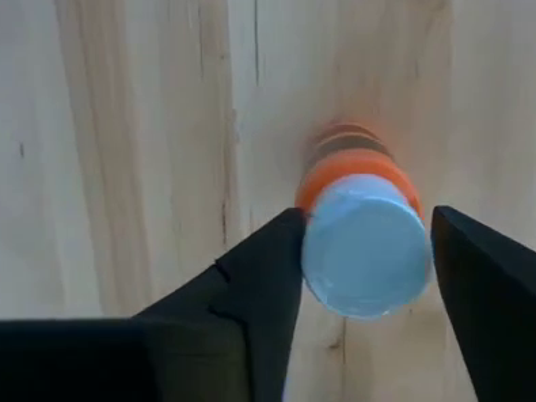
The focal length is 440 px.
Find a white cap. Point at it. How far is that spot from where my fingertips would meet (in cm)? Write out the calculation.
Where the fingertips would meet: at (378, 229), depth ≈ 10.9 cm
White cap: at (367, 250), depth ≈ 9.1 cm
Ahead = object depth - fingertip depth = 9.1 - 10.9 = -1.8 cm
Right of the fingertips ≈ -0.4 cm
Down from the fingertips ≈ 0.1 cm
Total distance = √(ahead² + right² + down²) = √((-1.8)² + (-0.4)² + 0.1²) = 1.8 cm
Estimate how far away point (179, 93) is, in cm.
18.7
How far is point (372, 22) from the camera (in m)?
0.177
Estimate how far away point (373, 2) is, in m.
0.176
